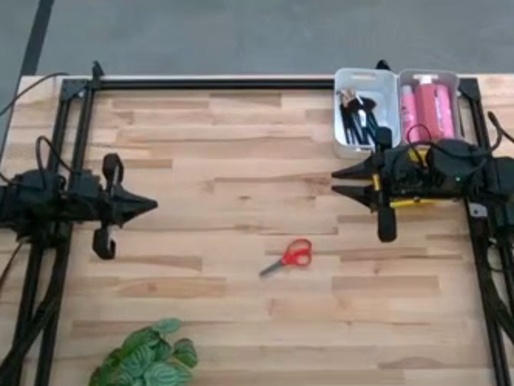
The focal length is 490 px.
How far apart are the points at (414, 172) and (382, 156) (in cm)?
5.9
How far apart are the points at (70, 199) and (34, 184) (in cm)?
8.1
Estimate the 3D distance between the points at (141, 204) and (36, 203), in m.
0.173
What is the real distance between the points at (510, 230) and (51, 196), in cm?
80.8
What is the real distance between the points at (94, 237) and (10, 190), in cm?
15.3
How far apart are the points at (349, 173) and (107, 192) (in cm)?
42.8
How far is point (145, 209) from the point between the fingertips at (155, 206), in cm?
1.8
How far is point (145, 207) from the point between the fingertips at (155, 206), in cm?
1.8
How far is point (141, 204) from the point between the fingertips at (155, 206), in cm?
2.5
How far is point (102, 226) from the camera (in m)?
0.859
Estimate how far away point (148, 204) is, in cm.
87.9
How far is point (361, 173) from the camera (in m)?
0.832
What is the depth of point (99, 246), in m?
0.815
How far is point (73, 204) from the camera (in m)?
0.853
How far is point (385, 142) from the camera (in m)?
0.817
